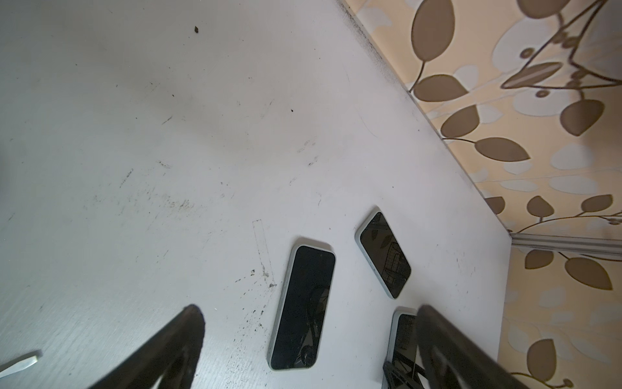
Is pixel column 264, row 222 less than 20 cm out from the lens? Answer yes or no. No.
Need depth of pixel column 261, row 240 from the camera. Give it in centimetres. 28.1 cm.
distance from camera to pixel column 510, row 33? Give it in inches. 13.8 in.
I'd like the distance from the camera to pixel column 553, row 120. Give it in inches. 16.8 in.
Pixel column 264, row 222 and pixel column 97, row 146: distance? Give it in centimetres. 17.9 cm.
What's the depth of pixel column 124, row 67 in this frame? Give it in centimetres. 21.8 cm.
